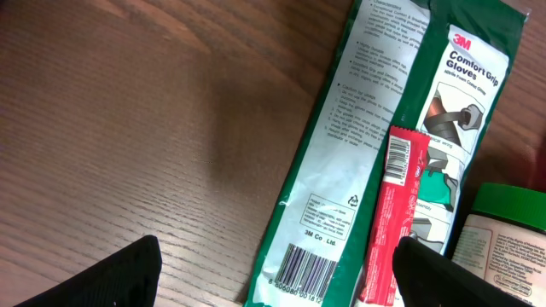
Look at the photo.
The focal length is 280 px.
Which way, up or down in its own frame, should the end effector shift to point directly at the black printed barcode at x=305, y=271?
down
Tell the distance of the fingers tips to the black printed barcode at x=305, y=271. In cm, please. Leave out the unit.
10.9
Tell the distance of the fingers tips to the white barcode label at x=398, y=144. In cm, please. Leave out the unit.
13.9
